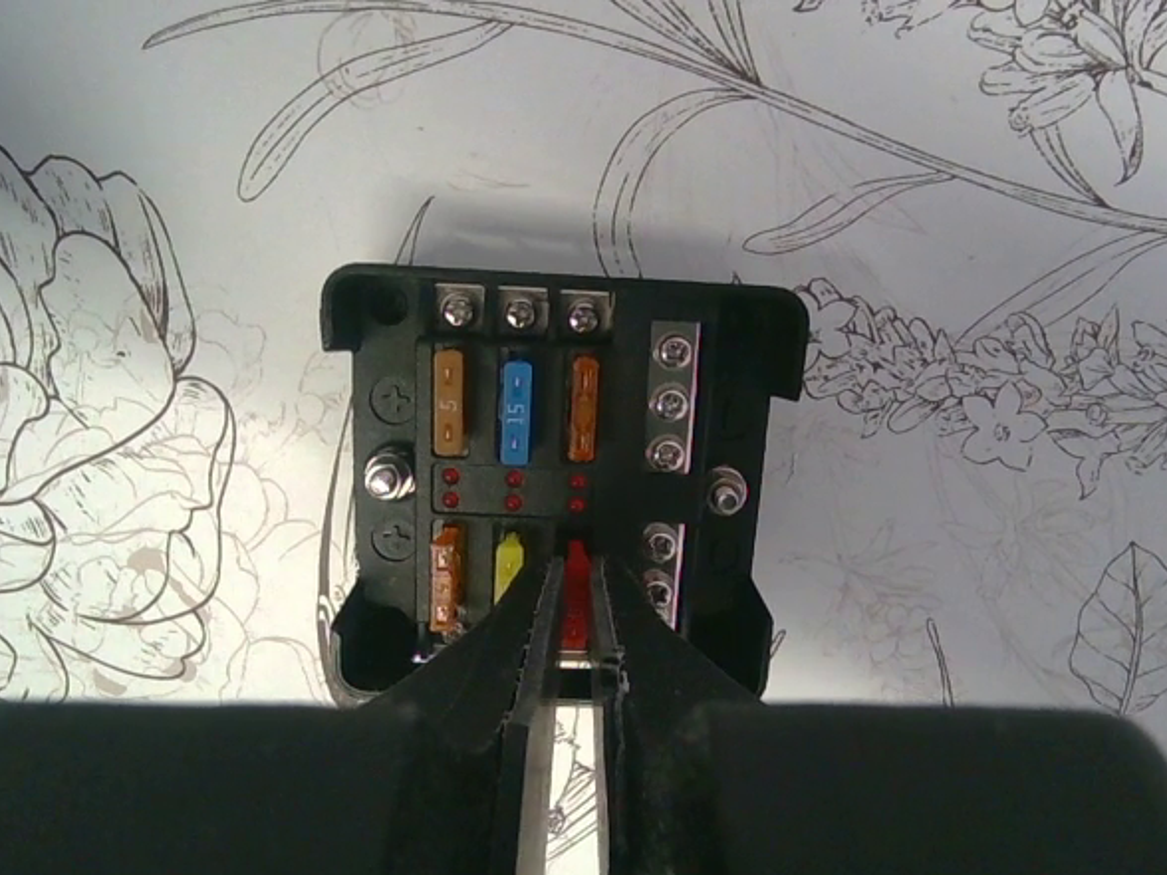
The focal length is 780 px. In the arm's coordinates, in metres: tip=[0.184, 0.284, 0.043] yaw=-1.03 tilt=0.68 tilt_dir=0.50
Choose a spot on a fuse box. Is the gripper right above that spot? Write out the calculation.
Fuse box: at (572, 417)
Where the gripper would land: (556, 568)
Offset right in the image: about 0.003 m
Offset up in the image: about 0.028 m
Image right, in the arm's axes = (cos(yaw), sin(yaw)) = (cos(-1.03), sin(-1.03)) = (0.515, -0.857)
Image up, in the arm's axes = (-sin(yaw), cos(yaw)) = (0.857, 0.515)
Move = offset right * image right + offset up * image up = 0.003 * (0.515, -0.857) + 0.028 * (0.857, 0.515) = (0.026, 0.012) m
New position = tip + move = (0.184, 0.284) + (0.026, 0.012) = (0.210, 0.296) m
Length of the move = sqrt(0.026^2 + 0.012^2) = 0.029 m
Lined up (within 0.02 m)? 0.029 >= 0.02, so no
